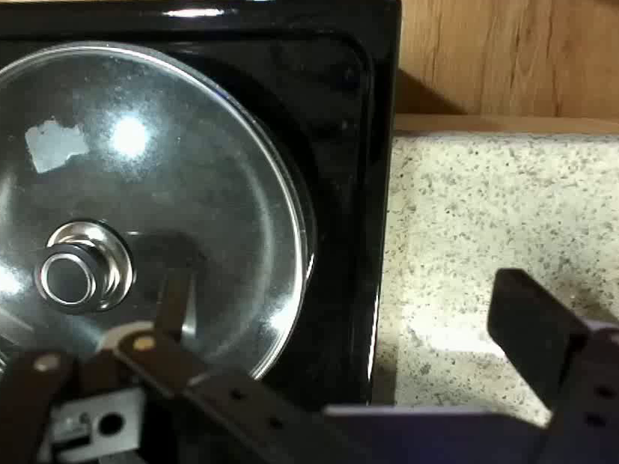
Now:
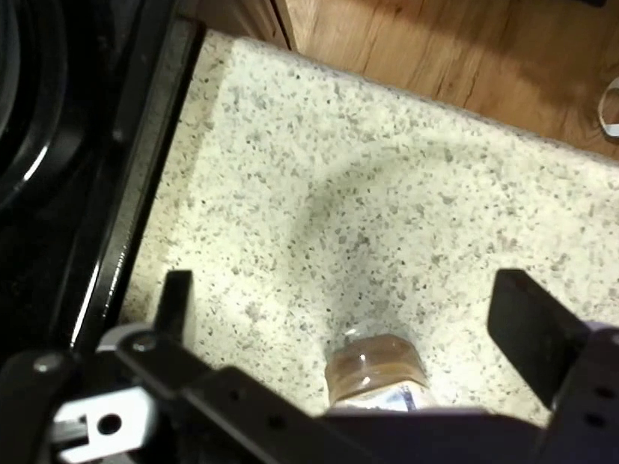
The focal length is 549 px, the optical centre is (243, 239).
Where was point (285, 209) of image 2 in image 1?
[492, 255]
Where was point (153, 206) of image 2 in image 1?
[382, 279]
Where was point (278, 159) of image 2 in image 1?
[476, 218]
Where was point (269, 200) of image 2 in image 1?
[477, 251]
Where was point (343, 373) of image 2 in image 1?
hidden
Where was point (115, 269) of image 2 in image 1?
[372, 336]
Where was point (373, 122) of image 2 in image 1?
[549, 170]
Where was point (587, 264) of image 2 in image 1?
out of view
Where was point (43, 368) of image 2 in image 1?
on the gripper
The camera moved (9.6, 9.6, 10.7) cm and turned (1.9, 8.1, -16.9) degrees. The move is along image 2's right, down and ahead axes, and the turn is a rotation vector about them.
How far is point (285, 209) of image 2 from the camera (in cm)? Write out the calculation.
In image 1: (492, 255)
Lens distortion: small
Without the rotation = (492, 255) rotated by (-1.9, -8.1, 16.9) degrees = (388, 329)
Shift in y = 329 - 209 = 120 px
Pixels from centre = 329 - 239 = 90 px
Depth = (focal length · move down - pixels from centre · move ahead) / shift = (549 · 9.6 - 90 · 10.7) / 120 = (5270.4 - 963) / 120 = 4307.4 / 120 = 35.9 cm
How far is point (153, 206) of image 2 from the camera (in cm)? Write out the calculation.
In image 1: (382, 279)
Lens distortion: small
Without the rotation = (382, 279) rotated by (-1.9, -8.1, 16.9) degrees = (283, 323)
Shift in x = 283 - 153 = 130 px
Pixels from centre = 283 - 243 = 40 px
Depth = (focal length · move right - pixels from centre · move ahead) / shift = (549 · 9.6 - 40 · 10.7) / 130 = (5270.4 - 428) / 130 = 4842.4 / 130 = 37.2 cm
